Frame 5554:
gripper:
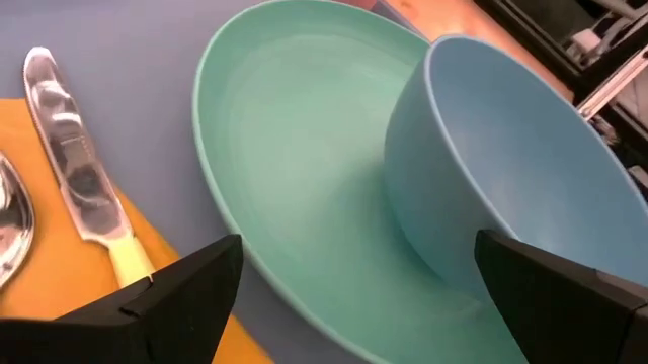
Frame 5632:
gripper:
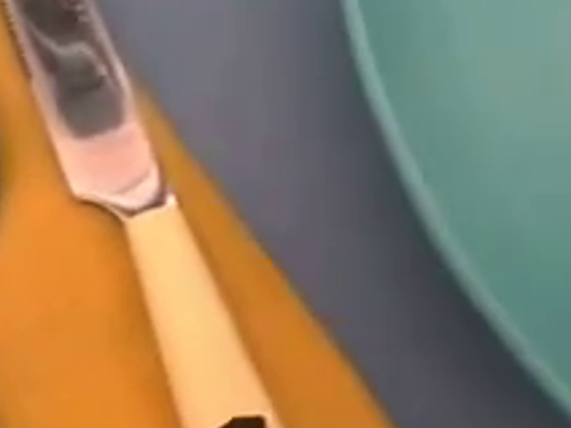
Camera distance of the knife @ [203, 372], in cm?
13.7
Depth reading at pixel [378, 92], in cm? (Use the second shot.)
13.5
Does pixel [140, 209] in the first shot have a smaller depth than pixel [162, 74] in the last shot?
Yes
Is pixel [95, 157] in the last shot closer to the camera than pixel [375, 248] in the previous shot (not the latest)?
Yes
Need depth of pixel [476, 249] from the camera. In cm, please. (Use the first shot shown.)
10.9
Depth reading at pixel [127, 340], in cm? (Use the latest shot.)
14.2
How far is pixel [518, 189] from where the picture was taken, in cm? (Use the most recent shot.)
16.8
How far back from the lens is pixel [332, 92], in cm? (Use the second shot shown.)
17.1
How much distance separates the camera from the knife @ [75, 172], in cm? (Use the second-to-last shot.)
12.3
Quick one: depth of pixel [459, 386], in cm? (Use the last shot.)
15.6
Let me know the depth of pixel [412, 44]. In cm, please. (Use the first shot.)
27.1
